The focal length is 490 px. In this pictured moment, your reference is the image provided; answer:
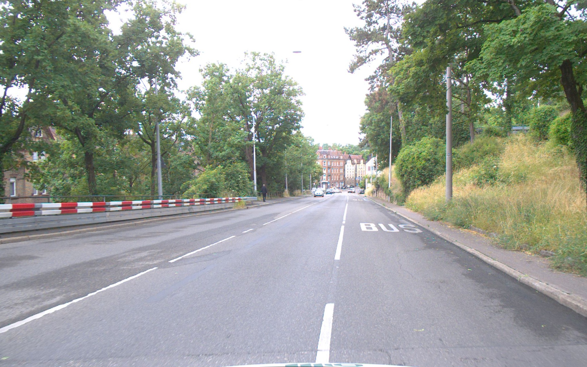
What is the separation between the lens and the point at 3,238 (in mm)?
11991

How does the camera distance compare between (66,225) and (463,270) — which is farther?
(66,225)

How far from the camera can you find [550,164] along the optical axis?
30697mm

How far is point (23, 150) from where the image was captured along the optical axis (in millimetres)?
18317

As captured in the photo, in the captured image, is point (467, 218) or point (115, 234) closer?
point (115, 234)

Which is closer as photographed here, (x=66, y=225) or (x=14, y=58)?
(x=66, y=225)

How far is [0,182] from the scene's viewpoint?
17700 millimetres

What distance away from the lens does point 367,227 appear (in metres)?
19.2

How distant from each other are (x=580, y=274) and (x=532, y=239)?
3468 mm

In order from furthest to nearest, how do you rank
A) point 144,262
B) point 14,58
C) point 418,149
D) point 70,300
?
1. point 418,149
2. point 14,58
3. point 144,262
4. point 70,300

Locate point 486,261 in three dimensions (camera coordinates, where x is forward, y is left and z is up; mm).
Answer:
(10830, -4138, -1702)

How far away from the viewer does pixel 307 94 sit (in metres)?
65.7

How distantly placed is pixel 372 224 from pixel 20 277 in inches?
599

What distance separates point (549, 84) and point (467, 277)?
49.7 feet

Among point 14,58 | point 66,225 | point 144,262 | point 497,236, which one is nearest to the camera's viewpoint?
point 144,262

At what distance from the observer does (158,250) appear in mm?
11299

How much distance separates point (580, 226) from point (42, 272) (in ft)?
31.0

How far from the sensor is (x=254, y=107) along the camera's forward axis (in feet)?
200

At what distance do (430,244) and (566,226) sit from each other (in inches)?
198

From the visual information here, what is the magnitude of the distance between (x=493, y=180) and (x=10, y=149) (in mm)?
26805

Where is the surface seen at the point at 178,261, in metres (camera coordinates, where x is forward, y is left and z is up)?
(9.83, 2.38, -1.53)

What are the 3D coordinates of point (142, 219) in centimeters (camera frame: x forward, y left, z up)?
(2043, 643, -155)

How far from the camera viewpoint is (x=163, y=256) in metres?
10.4
